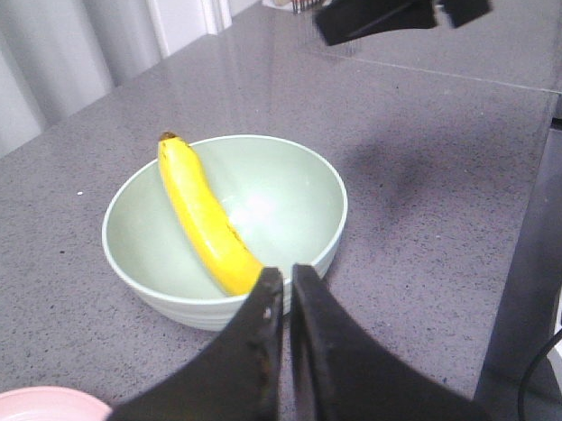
From the camera's point of view, is pixel (373,49) more than 100 centimetres away?
Options: No | Yes
No
Tell me the distance between pixel (162,34) and pixel (373,49).
Options: 57.8 centimetres | 37.5 centimetres | 89.2 centimetres
37.5 centimetres
What depth would a depth sensor at the camera report for pixel (548,39)?
Options: 78.7 centimetres | 43.3 centimetres | 23.9 centimetres | 142.8 centimetres
78.7 centimetres
